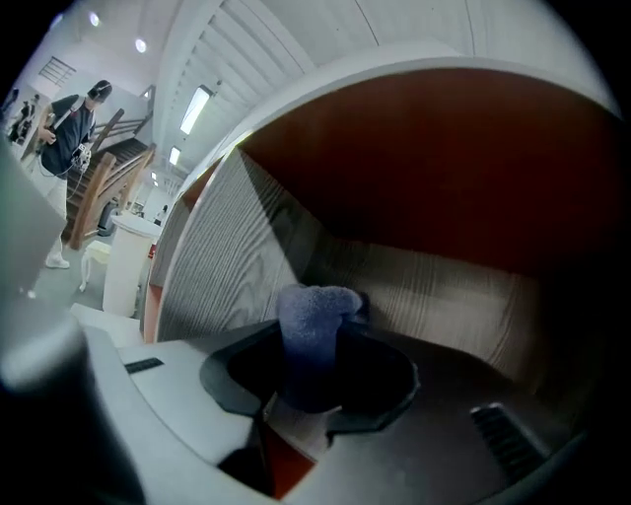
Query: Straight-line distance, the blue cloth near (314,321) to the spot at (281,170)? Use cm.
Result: 8.5 centimetres
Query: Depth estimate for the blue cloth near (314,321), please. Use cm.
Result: 7.1 centimetres
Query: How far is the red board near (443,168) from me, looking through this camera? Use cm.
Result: 4.0 centimetres
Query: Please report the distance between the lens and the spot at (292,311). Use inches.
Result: 2.8 inches
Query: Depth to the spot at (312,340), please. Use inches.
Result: 2.8 inches
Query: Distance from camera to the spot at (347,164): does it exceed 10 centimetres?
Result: No
